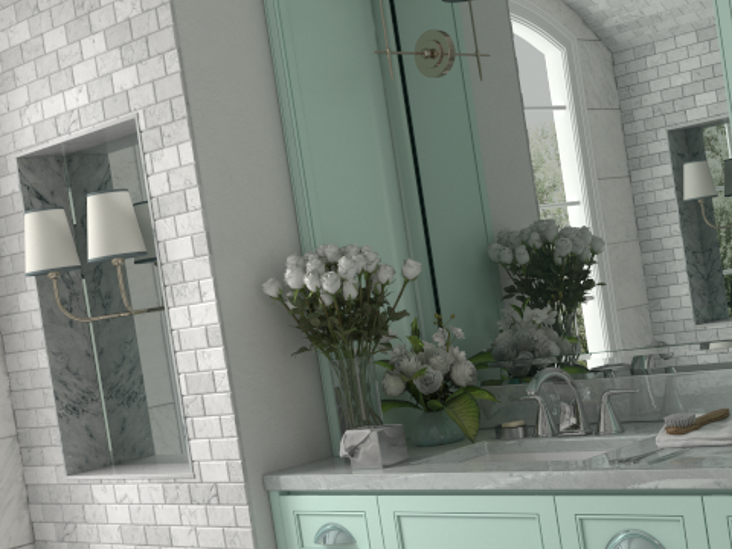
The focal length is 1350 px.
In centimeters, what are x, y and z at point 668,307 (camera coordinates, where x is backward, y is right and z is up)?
(-378, 85, -9)

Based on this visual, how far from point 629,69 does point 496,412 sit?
1.14 m

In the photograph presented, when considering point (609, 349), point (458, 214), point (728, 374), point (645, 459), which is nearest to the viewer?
point (645, 459)

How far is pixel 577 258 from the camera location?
3.98m

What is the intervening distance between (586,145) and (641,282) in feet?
1.41

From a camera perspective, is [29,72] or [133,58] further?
[29,72]

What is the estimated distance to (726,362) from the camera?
12.0 ft

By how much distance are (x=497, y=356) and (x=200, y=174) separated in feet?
3.57

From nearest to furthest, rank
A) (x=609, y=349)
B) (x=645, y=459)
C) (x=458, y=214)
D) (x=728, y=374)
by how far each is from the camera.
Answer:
(x=645, y=459) → (x=728, y=374) → (x=609, y=349) → (x=458, y=214)

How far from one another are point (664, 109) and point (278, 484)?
152 centimetres

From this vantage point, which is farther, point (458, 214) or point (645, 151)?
point (458, 214)

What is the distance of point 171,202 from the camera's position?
4.01m

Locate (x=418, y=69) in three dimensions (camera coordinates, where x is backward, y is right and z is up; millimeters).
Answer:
(-4319, 167, 650)

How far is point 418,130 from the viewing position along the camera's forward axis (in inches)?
172

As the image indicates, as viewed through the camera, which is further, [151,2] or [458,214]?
[458,214]

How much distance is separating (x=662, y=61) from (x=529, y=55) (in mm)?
454

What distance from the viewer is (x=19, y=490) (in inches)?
186

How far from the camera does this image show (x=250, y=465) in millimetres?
3930

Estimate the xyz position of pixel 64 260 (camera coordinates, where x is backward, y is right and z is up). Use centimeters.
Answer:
(-436, -97, 5)

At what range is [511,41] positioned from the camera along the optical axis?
4.07 metres

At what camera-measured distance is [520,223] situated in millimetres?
4115

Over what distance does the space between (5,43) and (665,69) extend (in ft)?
7.20

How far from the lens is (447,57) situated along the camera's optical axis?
13.9ft
